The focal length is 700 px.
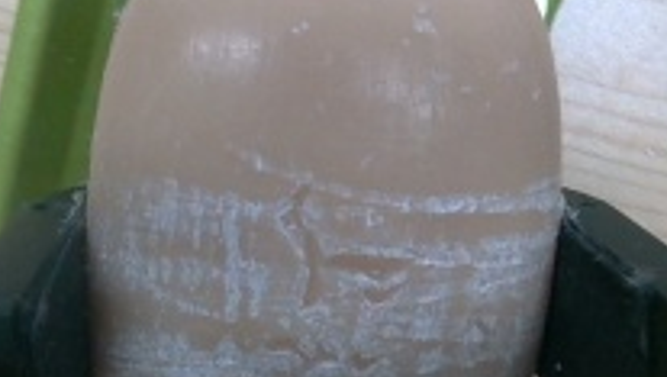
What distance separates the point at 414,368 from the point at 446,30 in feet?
0.121

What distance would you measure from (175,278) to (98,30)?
0.079 meters

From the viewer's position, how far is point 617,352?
78 mm

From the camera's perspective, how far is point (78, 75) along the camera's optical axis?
134 mm

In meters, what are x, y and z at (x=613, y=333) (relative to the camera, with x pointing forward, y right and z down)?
(0.078, 0.030, 0.016)

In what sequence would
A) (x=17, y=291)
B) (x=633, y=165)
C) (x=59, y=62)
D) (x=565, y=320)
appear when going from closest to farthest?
(x=17, y=291), (x=565, y=320), (x=59, y=62), (x=633, y=165)

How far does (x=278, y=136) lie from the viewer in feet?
0.236

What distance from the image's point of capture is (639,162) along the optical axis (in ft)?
0.541

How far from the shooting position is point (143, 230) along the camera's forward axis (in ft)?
0.248

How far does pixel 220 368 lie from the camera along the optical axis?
0.077 metres

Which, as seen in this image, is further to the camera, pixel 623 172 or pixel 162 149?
pixel 623 172

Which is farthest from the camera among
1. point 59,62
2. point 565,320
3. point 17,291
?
point 59,62

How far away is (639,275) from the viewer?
7.6 cm

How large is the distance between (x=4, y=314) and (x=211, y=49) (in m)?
0.033

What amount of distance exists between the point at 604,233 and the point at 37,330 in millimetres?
65

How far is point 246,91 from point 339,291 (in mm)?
23

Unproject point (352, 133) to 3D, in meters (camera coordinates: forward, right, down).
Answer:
(0.073, 0.002, -0.006)

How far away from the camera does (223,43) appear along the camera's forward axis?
7.2 cm

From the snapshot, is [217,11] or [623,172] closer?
[217,11]

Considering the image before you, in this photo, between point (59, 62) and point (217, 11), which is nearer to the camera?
point (217, 11)

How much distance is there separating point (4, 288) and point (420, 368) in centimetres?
4.5

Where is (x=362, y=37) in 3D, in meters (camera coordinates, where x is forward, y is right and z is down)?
(0.072, 0.003, -0.015)

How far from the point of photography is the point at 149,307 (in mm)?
77
